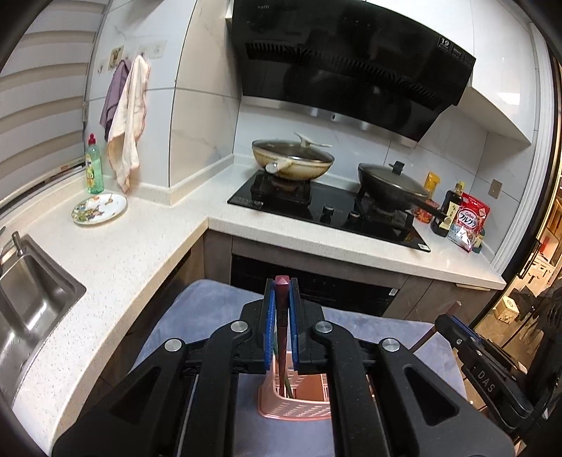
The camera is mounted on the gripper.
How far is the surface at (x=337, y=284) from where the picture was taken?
681 mm
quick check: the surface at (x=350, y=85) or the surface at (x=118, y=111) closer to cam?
The surface at (x=118, y=111)
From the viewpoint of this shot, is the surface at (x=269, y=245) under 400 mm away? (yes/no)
No
